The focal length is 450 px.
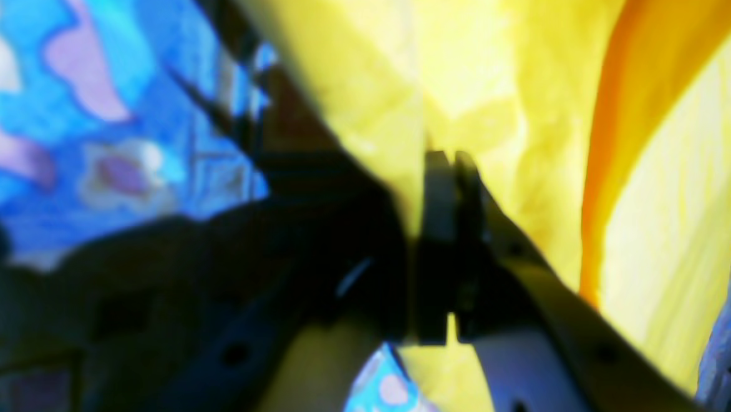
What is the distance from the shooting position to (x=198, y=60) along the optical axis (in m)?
0.088

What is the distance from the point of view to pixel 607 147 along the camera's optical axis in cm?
18.2

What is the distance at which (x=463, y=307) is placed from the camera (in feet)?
0.315

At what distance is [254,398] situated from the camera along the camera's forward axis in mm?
58

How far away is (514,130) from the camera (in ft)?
0.451

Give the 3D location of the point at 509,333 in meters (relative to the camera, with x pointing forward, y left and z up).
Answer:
(0.081, -0.027, -0.024)

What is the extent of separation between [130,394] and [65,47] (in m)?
0.061

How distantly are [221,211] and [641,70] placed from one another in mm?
183

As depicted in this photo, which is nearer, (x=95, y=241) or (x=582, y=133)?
(x=95, y=241)

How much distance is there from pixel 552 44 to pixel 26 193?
0.452ft

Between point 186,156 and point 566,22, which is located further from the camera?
point 566,22

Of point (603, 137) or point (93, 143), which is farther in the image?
point (603, 137)

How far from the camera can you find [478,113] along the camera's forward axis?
0.418 feet

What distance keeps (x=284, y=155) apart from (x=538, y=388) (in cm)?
6.7

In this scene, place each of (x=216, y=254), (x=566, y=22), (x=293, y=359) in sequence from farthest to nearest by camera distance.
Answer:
(x=566, y=22) → (x=216, y=254) → (x=293, y=359)

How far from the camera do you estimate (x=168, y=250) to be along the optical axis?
0.301 feet

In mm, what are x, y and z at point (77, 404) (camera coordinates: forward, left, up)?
(86, 50, -35)

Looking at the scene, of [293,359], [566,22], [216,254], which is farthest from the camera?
[566,22]

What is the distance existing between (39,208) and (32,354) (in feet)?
0.080

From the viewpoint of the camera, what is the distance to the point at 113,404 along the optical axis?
0.294ft

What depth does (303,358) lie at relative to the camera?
0.071 m

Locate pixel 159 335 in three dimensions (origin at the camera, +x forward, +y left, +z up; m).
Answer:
(0.093, 0.039, -0.025)
